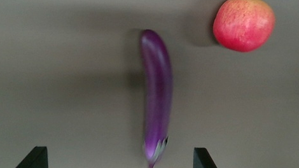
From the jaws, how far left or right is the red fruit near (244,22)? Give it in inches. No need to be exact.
Roughly 6 inches right.
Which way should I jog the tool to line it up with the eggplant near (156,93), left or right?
Right!
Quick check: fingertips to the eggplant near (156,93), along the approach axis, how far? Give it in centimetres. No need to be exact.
About 20 centimetres, forward only.
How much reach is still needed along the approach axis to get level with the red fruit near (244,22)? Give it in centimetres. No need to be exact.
The red fruit near (244,22) is 16 centimetres ahead.
